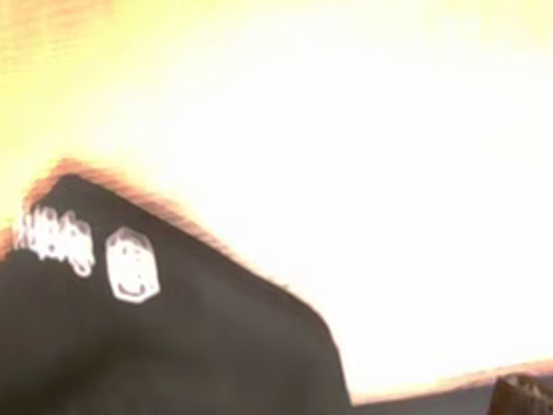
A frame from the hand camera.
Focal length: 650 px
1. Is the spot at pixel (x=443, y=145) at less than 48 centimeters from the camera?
yes
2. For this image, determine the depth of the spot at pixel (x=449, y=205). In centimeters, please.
28.4 centimeters
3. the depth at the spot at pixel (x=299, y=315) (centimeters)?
27.1 centimeters
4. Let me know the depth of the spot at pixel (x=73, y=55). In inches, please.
10.9 inches
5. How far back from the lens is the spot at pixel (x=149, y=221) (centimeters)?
26.9 centimeters
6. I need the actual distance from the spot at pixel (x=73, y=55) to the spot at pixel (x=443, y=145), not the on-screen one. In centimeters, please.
16.5 centimeters
